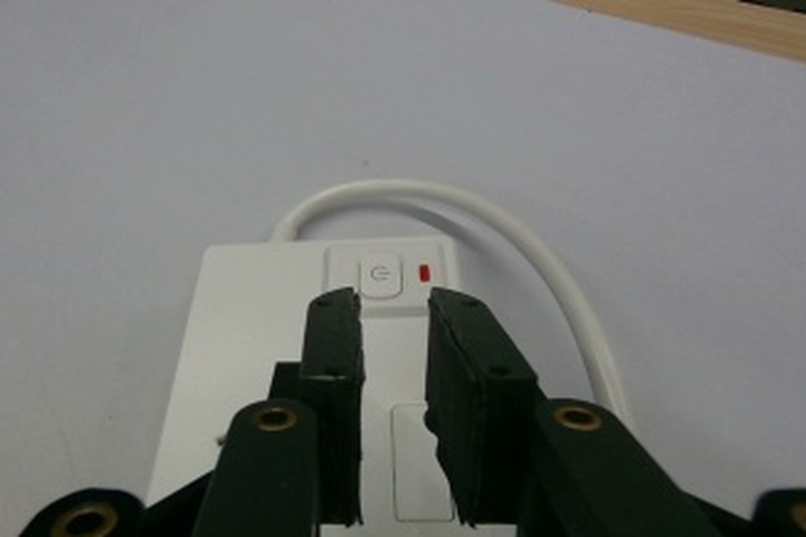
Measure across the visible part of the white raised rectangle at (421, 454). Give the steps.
Actual size ≈ 2.9 cm
Opposite edges: (419, 403), (424, 519)
Size in the image = √((424 − 419)² + (519 − 403)²) = 116 px
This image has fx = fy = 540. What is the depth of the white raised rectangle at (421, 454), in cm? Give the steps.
Depth = focal length × actual size / size in the image = 540 × 2.9 / 116 = 13.5 cm
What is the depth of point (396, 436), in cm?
13.7
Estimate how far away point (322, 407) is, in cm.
7.6
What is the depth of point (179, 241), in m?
0.220
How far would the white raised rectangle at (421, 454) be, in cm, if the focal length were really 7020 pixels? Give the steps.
Depth = focal length × actual size / size in the image = 7020 × 2.9 / 116 = 175.5 cm
